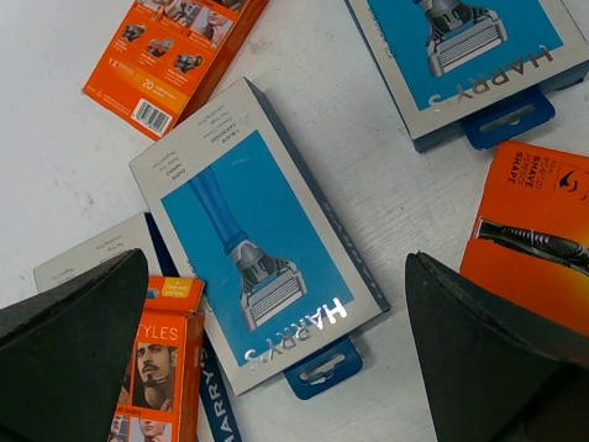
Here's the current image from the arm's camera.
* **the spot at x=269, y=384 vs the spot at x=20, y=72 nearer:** The spot at x=269, y=384.
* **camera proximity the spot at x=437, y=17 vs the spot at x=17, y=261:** The spot at x=437, y=17.
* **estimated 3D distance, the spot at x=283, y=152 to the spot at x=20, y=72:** 309 mm.
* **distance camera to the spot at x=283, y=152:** 325 mm.
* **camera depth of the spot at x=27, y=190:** 440 mm.
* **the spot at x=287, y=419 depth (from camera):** 338 mm.
